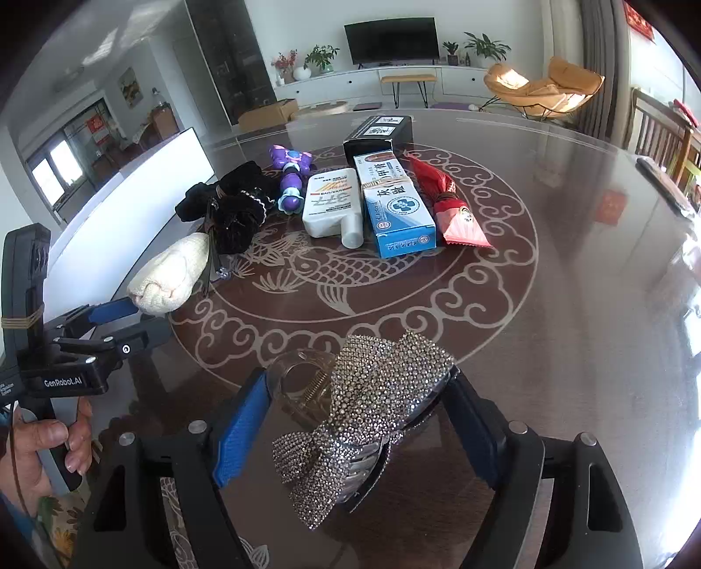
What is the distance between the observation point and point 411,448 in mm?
93

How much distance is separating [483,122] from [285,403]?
1.391 ft

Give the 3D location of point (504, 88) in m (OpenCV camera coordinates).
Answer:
(0.971, -1.360, 1.164)

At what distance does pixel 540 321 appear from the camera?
11.4cm

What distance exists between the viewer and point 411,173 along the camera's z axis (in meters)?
0.218

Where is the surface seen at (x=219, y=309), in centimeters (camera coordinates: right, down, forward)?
(-9.7, 1.1, 17.0)

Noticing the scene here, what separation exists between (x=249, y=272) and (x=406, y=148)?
21.2 centimetres

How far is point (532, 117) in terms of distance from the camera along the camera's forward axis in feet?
3.872

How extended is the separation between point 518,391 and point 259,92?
3.399 meters

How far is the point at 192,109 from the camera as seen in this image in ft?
9.089

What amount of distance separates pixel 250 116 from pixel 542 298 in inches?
119.42

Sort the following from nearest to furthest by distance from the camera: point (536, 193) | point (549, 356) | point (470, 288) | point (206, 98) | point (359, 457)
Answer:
point (359, 457) < point (549, 356) < point (470, 288) < point (536, 193) < point (206, 98)

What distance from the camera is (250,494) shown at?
9.3cm

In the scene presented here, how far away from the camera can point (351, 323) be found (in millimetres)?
140

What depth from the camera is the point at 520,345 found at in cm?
11.0

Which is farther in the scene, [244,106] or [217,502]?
[244,106]

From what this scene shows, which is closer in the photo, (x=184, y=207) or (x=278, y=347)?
(x=278, y=347)

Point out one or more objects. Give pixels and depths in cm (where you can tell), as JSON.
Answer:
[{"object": "dark glass-topped table", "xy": [568, 272]}, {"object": "rhinestone-covered bow hair clip", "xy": [368, 415], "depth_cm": 8.3}]
